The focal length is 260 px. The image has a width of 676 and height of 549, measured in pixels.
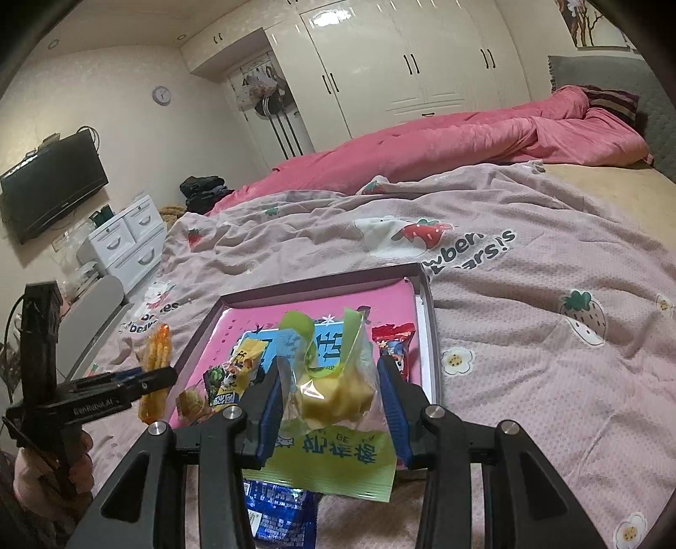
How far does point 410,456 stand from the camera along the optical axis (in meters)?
0.06

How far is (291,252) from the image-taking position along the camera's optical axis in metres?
0.46

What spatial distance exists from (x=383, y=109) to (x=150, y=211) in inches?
84.53

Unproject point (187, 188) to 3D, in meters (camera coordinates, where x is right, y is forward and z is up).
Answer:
(-1.299, 1.909, 0.779)

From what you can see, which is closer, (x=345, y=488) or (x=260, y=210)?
(x=345, y=488)

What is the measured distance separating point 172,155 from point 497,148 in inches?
95.28

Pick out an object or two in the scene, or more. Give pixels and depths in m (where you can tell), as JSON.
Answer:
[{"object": "yellow pastry", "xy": [333, 395], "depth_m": 0.087}, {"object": "blue packet", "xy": [278, 515], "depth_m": 0.118}, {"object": "wall TV", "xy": [50, 185]}]

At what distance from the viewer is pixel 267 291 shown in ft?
1.18

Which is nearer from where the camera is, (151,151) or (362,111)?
(151,151)

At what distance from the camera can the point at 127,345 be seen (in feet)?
1.22

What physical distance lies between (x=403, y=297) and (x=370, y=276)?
5.1 centimetres

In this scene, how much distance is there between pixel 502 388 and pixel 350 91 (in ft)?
8.64

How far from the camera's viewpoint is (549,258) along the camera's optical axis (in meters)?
0.22

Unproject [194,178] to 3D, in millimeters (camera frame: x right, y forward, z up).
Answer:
(-1297, 1995, 897)

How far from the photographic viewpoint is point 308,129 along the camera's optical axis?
7.661 ft

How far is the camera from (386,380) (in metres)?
0.10

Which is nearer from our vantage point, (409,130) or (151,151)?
(409,130)

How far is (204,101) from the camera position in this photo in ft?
7.25
